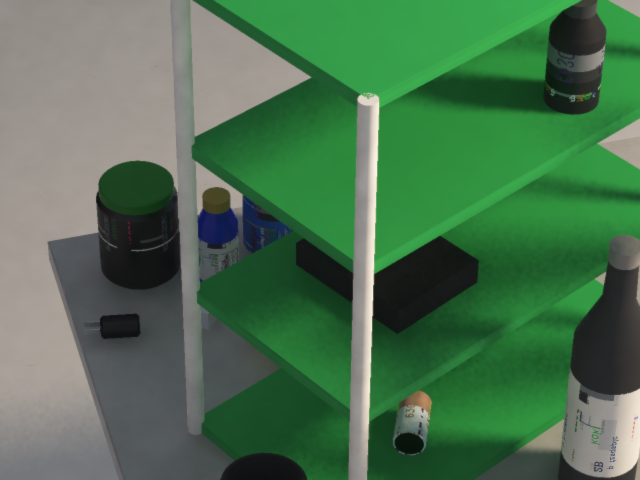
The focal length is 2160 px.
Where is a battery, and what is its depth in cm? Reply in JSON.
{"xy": [412, 424], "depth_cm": 214.5}
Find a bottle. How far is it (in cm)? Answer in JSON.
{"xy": [217, 233], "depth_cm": 231.3}
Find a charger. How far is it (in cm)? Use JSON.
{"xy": [115, 326], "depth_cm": 229.6}
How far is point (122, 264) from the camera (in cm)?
234.5
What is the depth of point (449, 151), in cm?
196.5
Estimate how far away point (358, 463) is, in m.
1.973
